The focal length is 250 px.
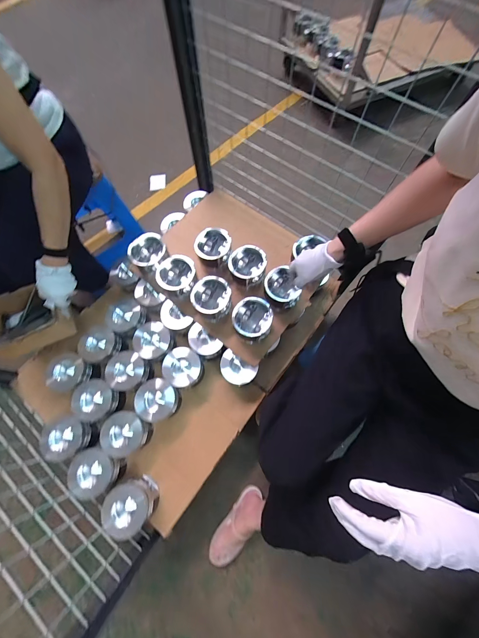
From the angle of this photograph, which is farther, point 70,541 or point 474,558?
point 70,541

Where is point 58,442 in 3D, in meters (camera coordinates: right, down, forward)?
(-0.486, 0.331, 0.688)

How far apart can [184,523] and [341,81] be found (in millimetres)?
1968

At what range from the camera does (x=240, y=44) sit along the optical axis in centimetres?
51.1

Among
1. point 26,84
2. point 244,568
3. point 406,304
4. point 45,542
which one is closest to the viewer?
point 406,304

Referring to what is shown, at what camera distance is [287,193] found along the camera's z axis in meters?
0.769

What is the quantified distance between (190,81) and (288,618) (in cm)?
162.1

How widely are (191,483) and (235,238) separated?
79.3cm

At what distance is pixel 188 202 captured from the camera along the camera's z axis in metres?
0.955

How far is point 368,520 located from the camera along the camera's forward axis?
0.984 ft

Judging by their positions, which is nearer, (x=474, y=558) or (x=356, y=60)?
(x=474, y=558)

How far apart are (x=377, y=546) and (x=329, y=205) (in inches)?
28.21

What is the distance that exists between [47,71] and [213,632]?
7.722 feet

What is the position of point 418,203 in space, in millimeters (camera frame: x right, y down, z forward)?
(281, -183, 385)

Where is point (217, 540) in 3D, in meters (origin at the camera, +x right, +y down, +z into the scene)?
(-0.071, 0.731, 0.840)

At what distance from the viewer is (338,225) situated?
2.417 feet

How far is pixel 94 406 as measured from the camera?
0.733 metres

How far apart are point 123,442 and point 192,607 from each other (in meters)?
0.606

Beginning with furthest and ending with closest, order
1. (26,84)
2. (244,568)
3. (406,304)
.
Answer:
(244,568), (26,84), (406,304)

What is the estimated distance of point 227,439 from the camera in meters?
0.772

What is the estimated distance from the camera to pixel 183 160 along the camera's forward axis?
1.287 meters

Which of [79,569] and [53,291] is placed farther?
[53,291]

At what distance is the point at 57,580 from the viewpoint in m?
0.458
